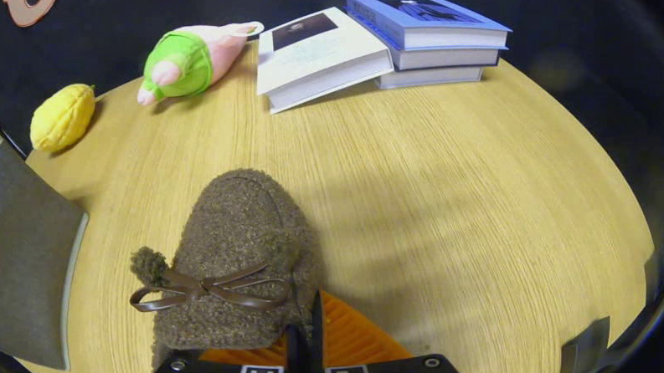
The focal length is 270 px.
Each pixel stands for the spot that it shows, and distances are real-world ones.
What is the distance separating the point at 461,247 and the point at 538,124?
9.06 inches

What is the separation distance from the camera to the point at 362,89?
1.075 feet

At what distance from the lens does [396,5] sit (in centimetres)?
30.3

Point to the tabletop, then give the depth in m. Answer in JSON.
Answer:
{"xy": [475, 186], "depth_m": 0.220}

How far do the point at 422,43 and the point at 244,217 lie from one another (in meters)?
0.277

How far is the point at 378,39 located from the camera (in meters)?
0.283

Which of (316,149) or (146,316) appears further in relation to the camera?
(316,149)

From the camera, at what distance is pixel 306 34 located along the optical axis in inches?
14.03

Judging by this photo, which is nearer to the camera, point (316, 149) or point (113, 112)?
point (316, 149)

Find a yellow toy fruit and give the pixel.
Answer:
(61, 117)

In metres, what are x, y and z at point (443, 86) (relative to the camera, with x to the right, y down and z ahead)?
(0.150, -0.149, 0.320)

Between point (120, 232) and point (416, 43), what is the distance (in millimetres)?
399

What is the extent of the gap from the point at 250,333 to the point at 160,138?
338 mm

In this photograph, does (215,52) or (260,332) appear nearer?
(260,332)

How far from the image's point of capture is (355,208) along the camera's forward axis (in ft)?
0.720

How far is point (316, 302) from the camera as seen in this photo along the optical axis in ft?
0.413

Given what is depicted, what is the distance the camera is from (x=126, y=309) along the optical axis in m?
0.170

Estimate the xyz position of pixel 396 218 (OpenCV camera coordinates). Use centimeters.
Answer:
(5.1, 2.9, 21.0)

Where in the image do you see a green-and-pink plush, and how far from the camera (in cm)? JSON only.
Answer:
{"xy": [189, 62], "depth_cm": 29.4}

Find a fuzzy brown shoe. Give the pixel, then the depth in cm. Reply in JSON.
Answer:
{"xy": [236, 246], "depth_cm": 12.6}

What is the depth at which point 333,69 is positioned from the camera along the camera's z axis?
0.280 metres
